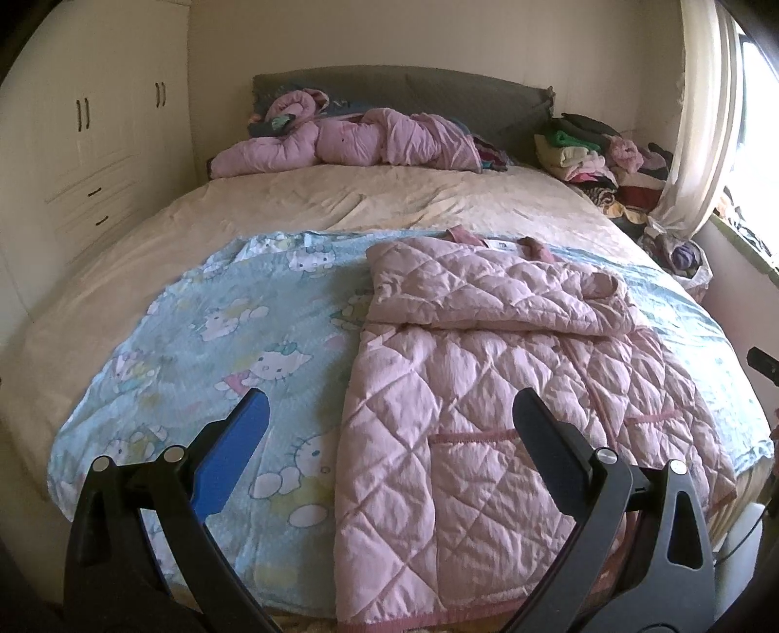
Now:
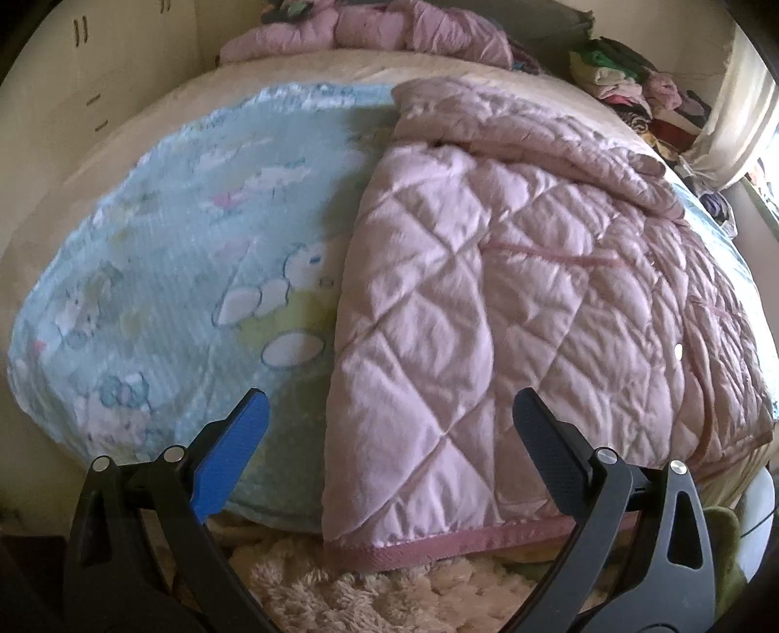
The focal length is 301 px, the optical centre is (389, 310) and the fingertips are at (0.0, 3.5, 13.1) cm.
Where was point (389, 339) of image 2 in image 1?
[367, 515]
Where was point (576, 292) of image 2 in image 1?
[501, 465]
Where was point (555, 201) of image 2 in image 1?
[499, 376]
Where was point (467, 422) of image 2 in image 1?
[418, 557]
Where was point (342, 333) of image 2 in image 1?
[339, 510]
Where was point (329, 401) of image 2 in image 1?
[334, 550]
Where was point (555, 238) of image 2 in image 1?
[492, 417]
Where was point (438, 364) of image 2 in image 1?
[398, 528]
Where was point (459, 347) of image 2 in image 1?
[411, 517]
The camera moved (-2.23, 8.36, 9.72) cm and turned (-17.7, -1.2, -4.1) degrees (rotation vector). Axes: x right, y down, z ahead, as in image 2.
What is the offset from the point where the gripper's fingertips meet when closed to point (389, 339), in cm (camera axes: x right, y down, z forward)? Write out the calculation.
In image 1: (367, 515)
Lens distortion: too large to triangulate
Depth by eye ~ 15.1 cm
Right of the camera = (x - centre x) * depth / focal length = (389 - 389) * 15.1 / 301 = 0.0 cm
Down from the camera = (y - centre y) * depth / focal length = (339 - 310) * 15.1 / 301 = 1.5 cm
From the fingertips = (right, down, depth) - fingertips = (0.0, 1.5, 15.1) - (0.0, 3.5, 13.1) = (0.0, -2.0, 2.0) cm
Between the fingers? no
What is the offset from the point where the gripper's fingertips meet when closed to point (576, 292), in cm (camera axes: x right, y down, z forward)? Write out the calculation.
In image 1: (501, 465)
Lens distortion: too large to triangulate
Depth by eye ~ 17.3 cm
Right of the camera ~ 12.5 cm
Down from the camera ~ -1.2 cm
From the fingertips = (right, down, depth) - fingertips = (12.5, -1.2, 17.3) - (0.0, 3.5, 13.1) = (12.5, -4.7, 4.2) cm
Between the fingers? no
